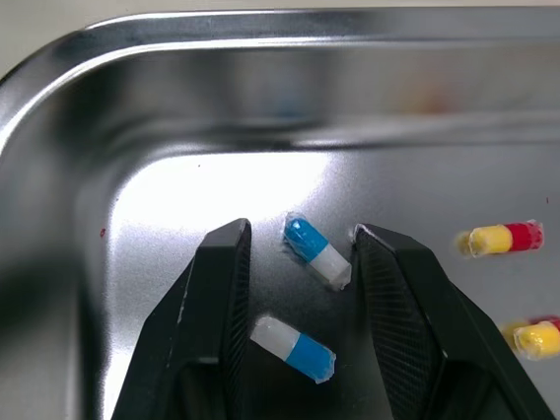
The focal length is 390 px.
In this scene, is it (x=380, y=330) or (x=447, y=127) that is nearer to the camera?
(x=380, y=330)

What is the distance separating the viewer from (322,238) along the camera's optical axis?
4.22 inches

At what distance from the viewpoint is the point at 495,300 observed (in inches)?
4.38

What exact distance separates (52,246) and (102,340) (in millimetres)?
26

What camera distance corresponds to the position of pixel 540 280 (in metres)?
0.114

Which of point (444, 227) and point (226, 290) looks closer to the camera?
point (226, 290)

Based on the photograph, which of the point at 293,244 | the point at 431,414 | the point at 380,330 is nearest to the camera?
the point at 431,414

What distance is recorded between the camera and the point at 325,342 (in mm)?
102

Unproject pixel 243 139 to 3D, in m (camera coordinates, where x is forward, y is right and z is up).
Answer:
(0.110, -0.011, 0.020)

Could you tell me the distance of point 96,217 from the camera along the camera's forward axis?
10.0 cm

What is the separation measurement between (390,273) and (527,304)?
6.3 centimetres

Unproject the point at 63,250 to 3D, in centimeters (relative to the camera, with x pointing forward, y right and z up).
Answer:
(9.2, -5.3, -1.0)

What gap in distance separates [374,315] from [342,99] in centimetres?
5.7

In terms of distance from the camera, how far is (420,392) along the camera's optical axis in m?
0.064

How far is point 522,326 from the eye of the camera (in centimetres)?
11.0

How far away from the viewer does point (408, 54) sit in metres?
0.096

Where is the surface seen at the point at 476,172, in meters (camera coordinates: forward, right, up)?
(0.120, 0.061, 0.012)

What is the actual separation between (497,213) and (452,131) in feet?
0.094

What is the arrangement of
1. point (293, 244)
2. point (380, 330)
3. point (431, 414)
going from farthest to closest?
1. point (293, 244)
2. point (380, 330)
3. point (431, 414)

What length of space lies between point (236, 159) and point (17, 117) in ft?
0.174

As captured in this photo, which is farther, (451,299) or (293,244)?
(293,244)

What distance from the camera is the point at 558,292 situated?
0.114m

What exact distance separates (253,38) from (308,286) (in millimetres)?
64
